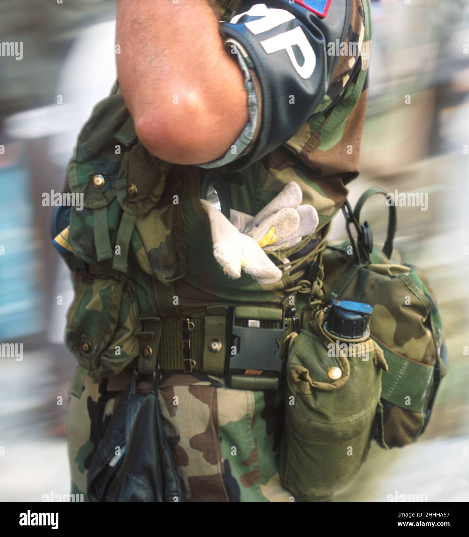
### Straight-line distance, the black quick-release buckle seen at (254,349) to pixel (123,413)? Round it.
I'd say 0.16 metres.

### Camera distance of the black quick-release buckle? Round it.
Roughly 0.84 metres from the viewpoint.

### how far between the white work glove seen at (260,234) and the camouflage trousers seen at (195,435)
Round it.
0.23 metres

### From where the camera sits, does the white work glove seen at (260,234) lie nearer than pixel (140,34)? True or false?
False

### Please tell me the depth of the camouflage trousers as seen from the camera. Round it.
0.84 metres or so.

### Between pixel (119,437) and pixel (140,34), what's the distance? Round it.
0.42 metres or so.

